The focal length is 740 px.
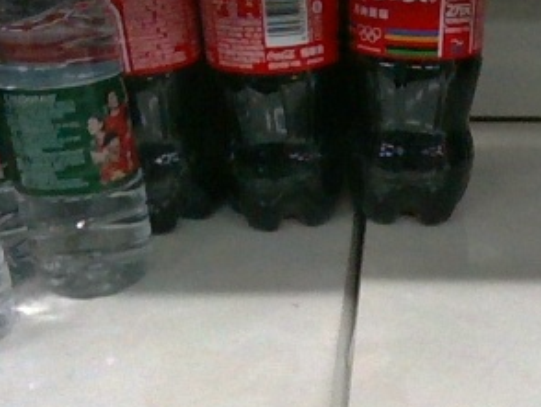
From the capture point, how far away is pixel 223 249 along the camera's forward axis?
0.45 meters

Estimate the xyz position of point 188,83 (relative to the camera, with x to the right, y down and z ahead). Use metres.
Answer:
(-0.045, -0.067, 0.438)

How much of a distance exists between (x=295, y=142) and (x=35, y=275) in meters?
0.16

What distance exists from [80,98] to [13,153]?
47 mm

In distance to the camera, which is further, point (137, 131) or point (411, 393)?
point (137, 131)

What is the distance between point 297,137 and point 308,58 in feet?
0.15

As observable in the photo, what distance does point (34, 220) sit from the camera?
395 millimetres

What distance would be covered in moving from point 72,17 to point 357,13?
14.4 centimetres

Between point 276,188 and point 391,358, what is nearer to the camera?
point 391,358

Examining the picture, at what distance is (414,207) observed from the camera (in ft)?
1.43

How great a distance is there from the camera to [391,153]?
427 millimetres

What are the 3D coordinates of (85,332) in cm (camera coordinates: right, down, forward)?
(-9.2, 6.6, 38.4)

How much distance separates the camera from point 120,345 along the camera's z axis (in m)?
0.37

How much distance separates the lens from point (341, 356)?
349mm

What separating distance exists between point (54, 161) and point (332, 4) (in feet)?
0.55

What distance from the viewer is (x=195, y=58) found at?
17.25 inches

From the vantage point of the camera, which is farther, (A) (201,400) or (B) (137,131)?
(B) (137,131)

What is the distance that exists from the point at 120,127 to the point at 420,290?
0.17 meters

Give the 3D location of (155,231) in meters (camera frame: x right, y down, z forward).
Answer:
(-0.069, 0.018, 0.466)

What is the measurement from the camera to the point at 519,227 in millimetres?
430

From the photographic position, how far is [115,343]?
374 millimetres
